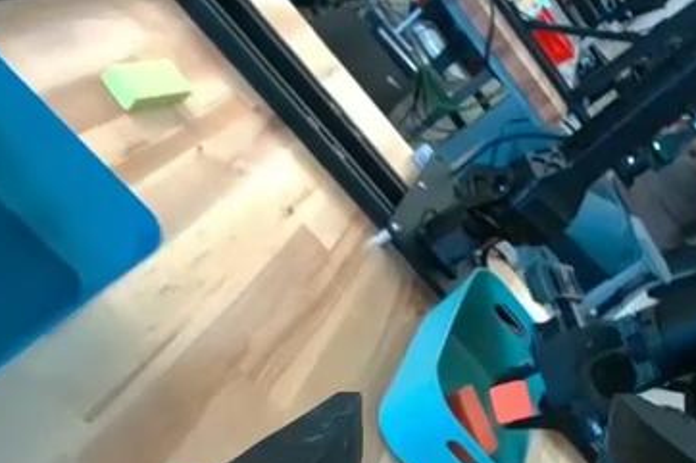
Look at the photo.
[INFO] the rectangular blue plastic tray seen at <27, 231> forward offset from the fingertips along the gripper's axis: 24cm
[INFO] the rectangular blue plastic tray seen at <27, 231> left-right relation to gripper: left
